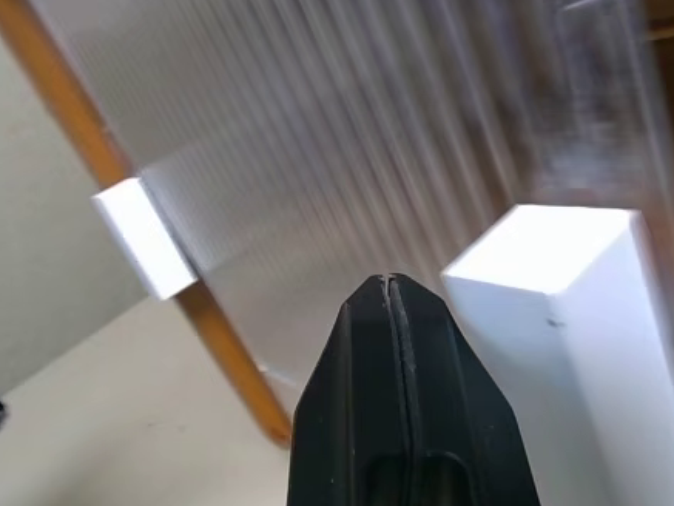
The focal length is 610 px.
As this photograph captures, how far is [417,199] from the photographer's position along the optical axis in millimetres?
133

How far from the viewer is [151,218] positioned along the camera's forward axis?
28.5 centimetres

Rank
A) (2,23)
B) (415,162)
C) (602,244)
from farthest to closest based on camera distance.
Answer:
1. (2,23)
2. (415,162)
3. (602,244)

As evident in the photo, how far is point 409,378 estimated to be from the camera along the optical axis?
77mm

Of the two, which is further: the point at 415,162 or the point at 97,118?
the point at 97,118

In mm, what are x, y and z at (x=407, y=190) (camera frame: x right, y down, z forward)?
(15, -14, 134)

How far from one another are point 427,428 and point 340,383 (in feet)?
0.045

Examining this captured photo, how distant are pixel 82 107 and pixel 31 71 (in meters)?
0.026

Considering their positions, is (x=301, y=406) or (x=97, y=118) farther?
(x=97, y=118)

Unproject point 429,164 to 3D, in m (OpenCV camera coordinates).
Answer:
(0.019, -0.018, 0.126)

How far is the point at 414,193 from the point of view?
133 millimetres

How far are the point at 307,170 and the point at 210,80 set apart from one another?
4.1cm

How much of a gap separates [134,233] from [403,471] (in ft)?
0.746

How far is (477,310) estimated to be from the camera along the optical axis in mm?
102

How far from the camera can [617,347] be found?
0.305 ft

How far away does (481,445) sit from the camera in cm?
6.9

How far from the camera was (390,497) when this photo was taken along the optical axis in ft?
0.231

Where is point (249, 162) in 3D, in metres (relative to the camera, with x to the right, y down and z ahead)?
(-0.026, -0.026, 0.178)

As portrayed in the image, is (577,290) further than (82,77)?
No

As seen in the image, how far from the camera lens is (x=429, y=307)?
0.286 feet

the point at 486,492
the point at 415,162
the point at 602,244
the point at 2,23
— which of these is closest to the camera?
the point at 486,492
